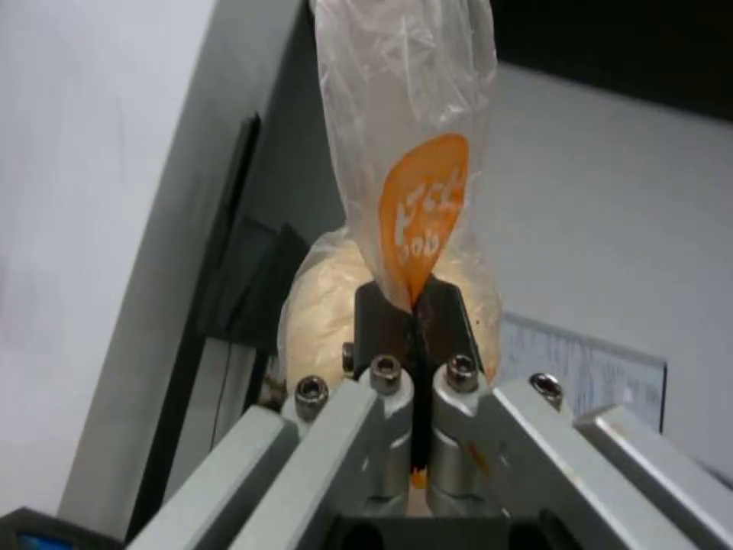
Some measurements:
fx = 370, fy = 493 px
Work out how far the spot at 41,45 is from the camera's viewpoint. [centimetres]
Around 83.6 centimetres
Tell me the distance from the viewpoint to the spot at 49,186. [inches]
Around 31.1 inches
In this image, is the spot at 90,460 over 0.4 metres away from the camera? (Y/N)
Y
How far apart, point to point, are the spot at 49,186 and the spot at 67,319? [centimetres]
Around 22.4 centimetres
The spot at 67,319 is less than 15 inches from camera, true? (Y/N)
N
